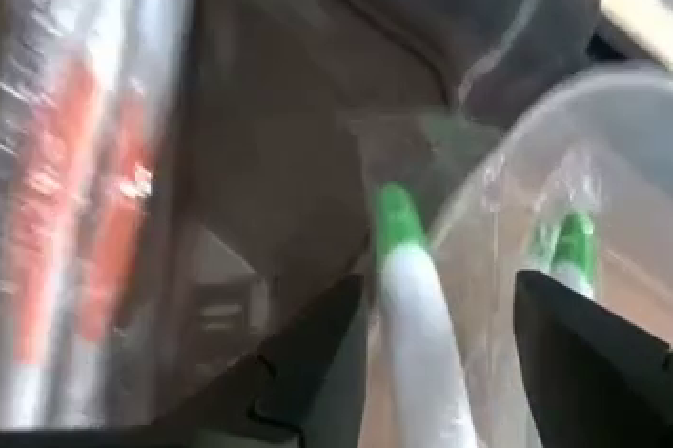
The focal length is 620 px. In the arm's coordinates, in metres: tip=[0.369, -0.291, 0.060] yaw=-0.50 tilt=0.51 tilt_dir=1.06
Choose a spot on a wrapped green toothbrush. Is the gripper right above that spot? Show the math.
Wrapped green toothbrush: at (416, 321)
Going straight down, the gripper lands at: (444, 295)
Error right in the picture ≈ -0.006 m
Error up in the picture ≈ -0.004 m
Picture right, in the arm's axes = (cos(yaw), sin(yaw)) = (cos(-0.50), sin(-0.50)) = (0.878, -0.479)
Picture up, in the arm's axes = (-sin(yaw), cos(yaw)) = (0.479, 0.878)
Move = error right × picture right + error up × picture up = -0.006 × (0.878, -0.479) + (-0.004) × (0.479, 0.878) = (-0.007, -0.001) m
New position = tip + move = (0.369, -0.291) + (-0.007, -0.001) = (0.362, -0.292) m
Distance to move = √((-0.007)² + (-0.001)²) = 0.007 m
Lined up (within 0.02 m)? 0.007 < 0.02, so yes
